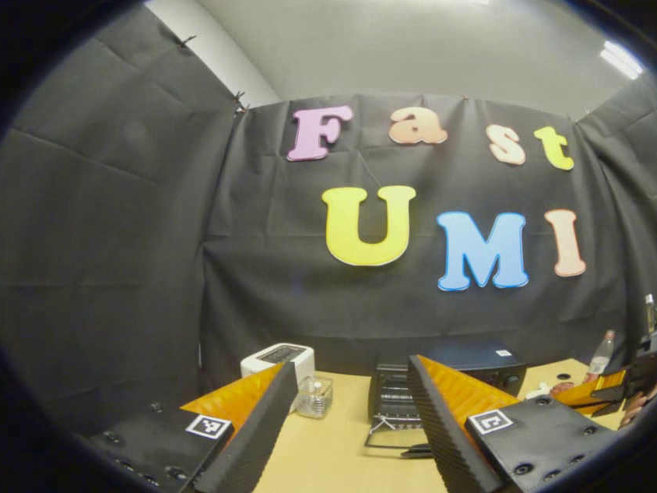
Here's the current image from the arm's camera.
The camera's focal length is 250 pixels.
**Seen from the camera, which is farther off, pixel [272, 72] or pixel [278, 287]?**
pixel [272, 72]

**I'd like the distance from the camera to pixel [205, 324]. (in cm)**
97.4

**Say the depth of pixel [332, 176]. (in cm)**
101.9

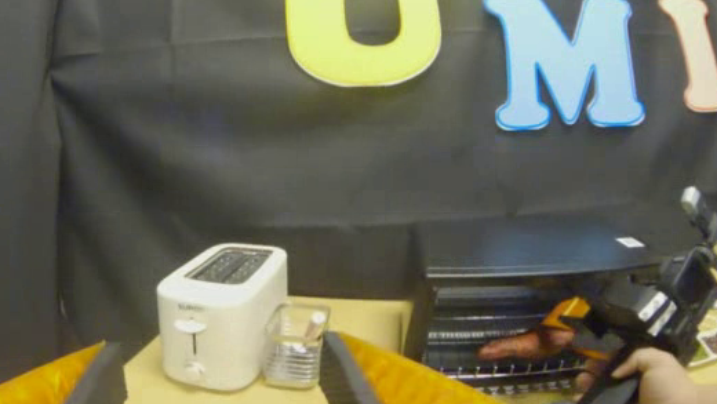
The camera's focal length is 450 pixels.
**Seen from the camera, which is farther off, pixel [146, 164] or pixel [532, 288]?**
pixel [146, 164]

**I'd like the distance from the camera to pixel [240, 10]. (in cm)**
81.4

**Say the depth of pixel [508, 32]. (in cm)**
83.2

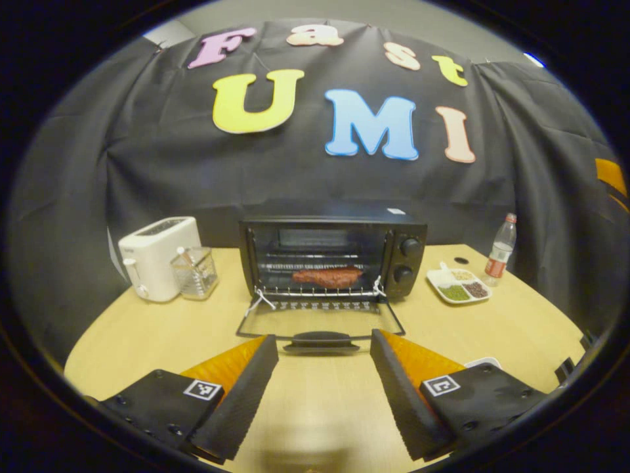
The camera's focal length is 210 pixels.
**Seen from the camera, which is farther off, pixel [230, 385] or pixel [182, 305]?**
pixel [182, 305]

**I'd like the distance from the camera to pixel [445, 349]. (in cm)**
27.2

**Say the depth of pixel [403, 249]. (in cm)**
37.9

